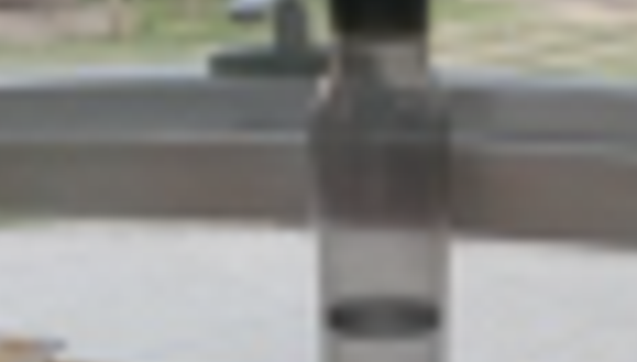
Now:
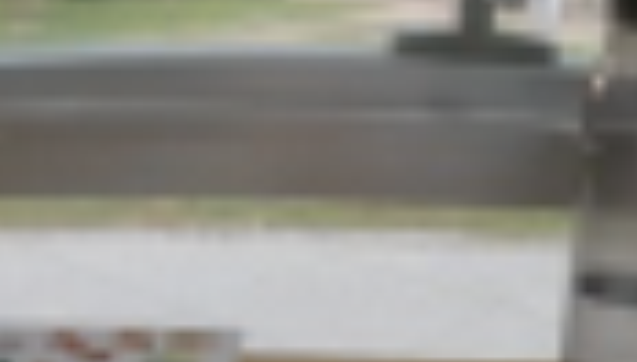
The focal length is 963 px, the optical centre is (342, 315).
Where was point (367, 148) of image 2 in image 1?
[186, 166]
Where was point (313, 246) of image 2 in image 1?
[212, 259]
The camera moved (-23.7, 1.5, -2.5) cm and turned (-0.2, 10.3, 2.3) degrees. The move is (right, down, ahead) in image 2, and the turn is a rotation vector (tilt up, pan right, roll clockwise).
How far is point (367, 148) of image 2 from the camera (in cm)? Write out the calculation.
In image 1: (186, 166)
Lens distortion: small
Without the rotation = (186, 166) rotated by (0.2, -10.3, -2.3) degrees = (-6, 166)
Disparity in x = -6 - 367 = -373 px
Pixels from centre = -6 - 342 = -348 px
Depth = (focal length × move right - pixels from centre × move ahead) / disparity = (963 × (-23.7) - (-348) × (-2.5)) / (-373) = (-22823.1 - 870) / (-373) = -23693.1 / (-373) = 63.5 cm
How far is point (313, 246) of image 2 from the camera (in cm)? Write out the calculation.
In image 1: (212, 259)
Lens distortion: small
Without the rotation = (212, 259) rotated by (0.2, -10.3, -2.3) degrees = (27, 262)
Disparity in x = 27 - 313 = -286 px
Pixels from centre = 27 - 342 = -315 px
Depth = (focal length × move right - pixels from centre × move ahead) / disparity = (963 × (-23.7) - (-315) × (-2.5)) / (-286) = (-22823.1 - 787.5) / (-286) = -23610.6 / (-286) = 82.6 cm
